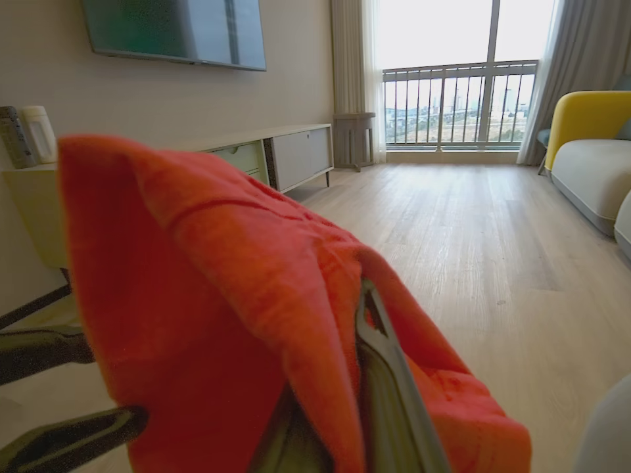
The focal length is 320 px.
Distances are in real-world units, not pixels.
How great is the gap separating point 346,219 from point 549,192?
1.474 meters

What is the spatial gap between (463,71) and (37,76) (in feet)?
11.306

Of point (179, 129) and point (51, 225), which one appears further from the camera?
point (179, 129)

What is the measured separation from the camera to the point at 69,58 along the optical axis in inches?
50.53

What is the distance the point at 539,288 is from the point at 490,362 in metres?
0.466

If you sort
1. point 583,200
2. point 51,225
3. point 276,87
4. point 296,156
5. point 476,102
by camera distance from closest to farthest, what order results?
point 51,225, point 583,200, point 296,156, point 276,87, point 476,102

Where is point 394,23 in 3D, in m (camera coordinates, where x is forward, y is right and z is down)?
(3.278, 0.824, -2.218)

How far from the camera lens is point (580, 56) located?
2.617 metres

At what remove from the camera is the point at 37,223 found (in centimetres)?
124.8

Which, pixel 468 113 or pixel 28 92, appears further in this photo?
pixel 468 113

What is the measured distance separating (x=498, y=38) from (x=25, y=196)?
3.821 m

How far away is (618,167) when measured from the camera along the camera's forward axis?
1.309 metres

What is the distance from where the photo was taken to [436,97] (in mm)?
3424

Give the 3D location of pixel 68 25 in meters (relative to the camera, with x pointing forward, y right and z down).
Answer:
(1.262, -0.926, -0.795)

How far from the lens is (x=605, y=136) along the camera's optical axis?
2.042 metres

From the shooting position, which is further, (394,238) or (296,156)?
(296,156)

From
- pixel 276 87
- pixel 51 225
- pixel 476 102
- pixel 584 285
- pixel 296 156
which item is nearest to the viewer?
pixel 584 285

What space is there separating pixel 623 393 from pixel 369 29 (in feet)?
11.330

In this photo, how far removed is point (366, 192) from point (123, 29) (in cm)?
173.8

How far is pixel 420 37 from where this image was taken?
3248 millimetres

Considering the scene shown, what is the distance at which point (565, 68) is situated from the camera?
8.833 feet

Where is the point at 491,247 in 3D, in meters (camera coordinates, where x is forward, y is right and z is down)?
(1.432, 0.815, 0.051)

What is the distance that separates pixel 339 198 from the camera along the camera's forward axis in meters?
2.448
